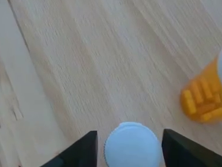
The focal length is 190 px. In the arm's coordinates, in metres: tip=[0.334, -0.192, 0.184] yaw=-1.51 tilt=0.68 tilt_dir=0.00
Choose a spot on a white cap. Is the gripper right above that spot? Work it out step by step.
White cap: at (133, 151)
Where the gripper would land: (132, 138)
Gap right in the picture ≈ -0.003 m
Gap up in the picture ≈ -0.009 m
Picture right, in the arm's axes = (cos(yaw), sin(yaw)) = (cos(-1.51), sin(-1.51)) = (0.061, -0.998)
Picture up, in the arm's axes = (-sin(yaw), cos(yaw)) = (0.998, 0.061)
Move = gap right × picture right + gap up × picture up = -0.003 × (0.061, -0.998) + (-0.009) × (0.998, 0.061) = (-0.009, 0.002) m
Target = tip + move = (0.334, -0.192) + (-0.009, 0.002) = (0.325, -0.190) m
Length of the move = √((-0.009)² + 0.002²) = 0.009 m
Lined up (within 0.02 m)? 0.009 < 0.02, so yes
